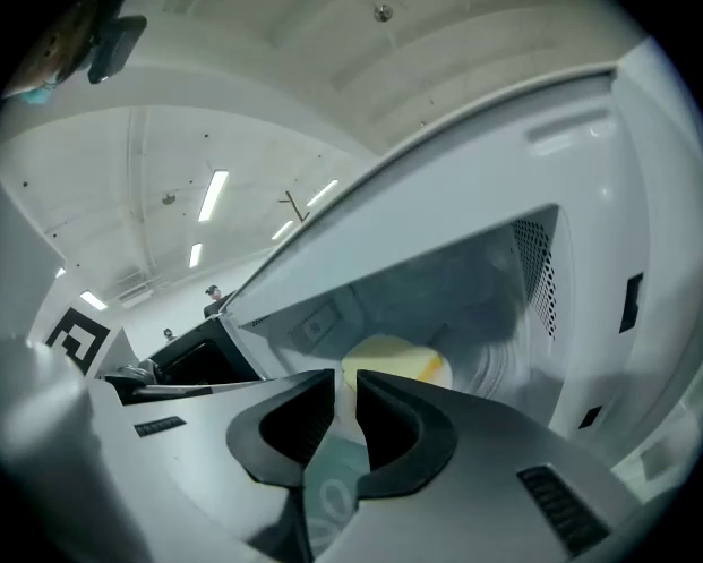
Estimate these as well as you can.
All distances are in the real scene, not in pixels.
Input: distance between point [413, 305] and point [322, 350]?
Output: The distance is about 0.22 m.
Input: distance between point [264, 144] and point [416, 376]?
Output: The distance is about 3.89 m.
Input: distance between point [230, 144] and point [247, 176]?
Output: The distance is about 0.83 m.
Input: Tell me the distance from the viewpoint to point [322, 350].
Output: 0.32 m from the camera.
